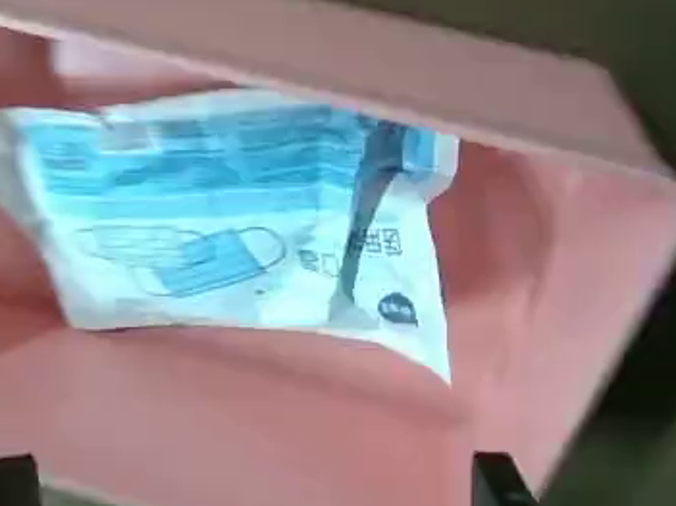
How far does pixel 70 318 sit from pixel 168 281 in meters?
0.09

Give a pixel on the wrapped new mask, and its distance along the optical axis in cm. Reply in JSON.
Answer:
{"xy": [224, 216], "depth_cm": 34.4}

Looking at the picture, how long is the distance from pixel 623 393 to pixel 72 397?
0.948ft

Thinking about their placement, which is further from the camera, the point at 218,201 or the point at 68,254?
the point at 68,254

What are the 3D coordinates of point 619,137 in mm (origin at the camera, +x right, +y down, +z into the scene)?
(88, -37, 237)

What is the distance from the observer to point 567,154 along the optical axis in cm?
21.8

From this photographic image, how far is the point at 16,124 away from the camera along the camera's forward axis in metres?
0.34

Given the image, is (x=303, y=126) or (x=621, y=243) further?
(x=303, y=126)

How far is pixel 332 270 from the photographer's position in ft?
1.14

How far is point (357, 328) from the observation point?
1.204 ft

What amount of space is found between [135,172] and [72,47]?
0.215ft

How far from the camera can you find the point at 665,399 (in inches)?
15.37

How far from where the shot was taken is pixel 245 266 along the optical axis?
36.1 centimetres

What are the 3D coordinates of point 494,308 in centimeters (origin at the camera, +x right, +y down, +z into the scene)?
(7.7, 2.7, 37.8)

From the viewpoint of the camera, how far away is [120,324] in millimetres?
427

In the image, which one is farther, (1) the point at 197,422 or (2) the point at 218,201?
(1) the point at 197,422

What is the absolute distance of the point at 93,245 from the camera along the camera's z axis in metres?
0.38

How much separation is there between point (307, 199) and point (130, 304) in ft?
0.44
